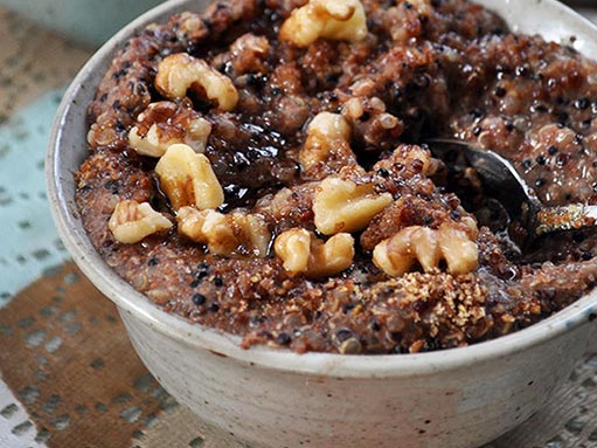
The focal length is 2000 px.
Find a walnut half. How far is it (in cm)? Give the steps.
Position in the image: (430, 248)
Opposite edges: (372, 256), (476, 242)
Size in pixels = sqrt((476 - 372)^2 + (256 - 242)^2) = 105 px
True size ≈ 2.3 cm
Depth = focal length * true size / size in pixels = 2000 * 2.3 / 105 = 43.8 cm
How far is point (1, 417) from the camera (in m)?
0.489
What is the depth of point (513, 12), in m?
0.516
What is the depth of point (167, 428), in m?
0.488
